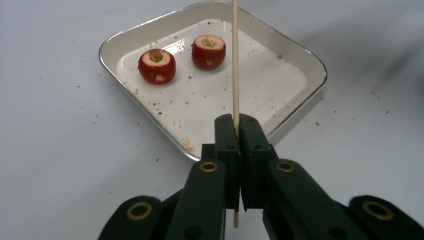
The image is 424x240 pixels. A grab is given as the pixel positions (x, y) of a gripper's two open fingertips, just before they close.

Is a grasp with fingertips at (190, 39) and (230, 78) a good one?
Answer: Yes

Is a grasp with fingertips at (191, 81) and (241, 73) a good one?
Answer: No

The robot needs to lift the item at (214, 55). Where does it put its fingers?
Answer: [[178, 55], [235, 61]]

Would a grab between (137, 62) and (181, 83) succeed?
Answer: Yes

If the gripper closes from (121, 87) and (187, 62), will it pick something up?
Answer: No

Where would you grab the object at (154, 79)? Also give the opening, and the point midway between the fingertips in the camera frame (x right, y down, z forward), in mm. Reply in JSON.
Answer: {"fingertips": [[133, 58], [189, 85]], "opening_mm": 57, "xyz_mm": [-42, -40, 179]}

